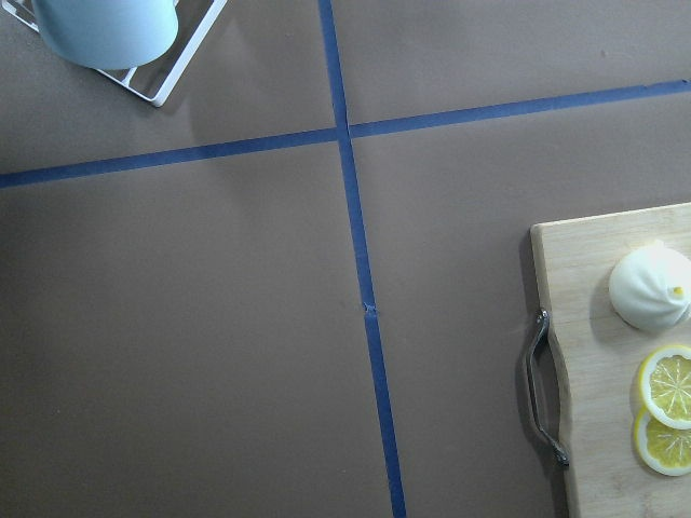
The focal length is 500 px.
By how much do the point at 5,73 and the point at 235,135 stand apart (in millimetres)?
180

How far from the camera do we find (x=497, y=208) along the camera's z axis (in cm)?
38.2

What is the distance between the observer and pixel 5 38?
37.7 cm

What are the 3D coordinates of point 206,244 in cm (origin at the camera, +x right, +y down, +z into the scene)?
(-10.4, -1.3, 37.7)

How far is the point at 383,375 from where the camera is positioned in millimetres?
377

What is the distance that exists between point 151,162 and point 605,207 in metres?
0.345

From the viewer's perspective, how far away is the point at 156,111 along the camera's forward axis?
1.241 ft

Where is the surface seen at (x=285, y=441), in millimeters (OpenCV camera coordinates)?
(-45, 134, 375)

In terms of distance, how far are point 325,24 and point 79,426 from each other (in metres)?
0.354

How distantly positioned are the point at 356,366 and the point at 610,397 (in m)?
0.187

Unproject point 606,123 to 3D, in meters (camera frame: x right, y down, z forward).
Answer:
(0.200, -0.106, 0.385)

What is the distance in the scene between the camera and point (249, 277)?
0.377 metres

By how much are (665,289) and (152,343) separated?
36.1cm

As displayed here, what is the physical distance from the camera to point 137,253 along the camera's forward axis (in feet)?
1.232

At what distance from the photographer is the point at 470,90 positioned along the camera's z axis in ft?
1.258

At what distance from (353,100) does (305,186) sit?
7.5 centimetres

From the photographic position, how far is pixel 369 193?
1.248 feet

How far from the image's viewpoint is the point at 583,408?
36.7 centimetres
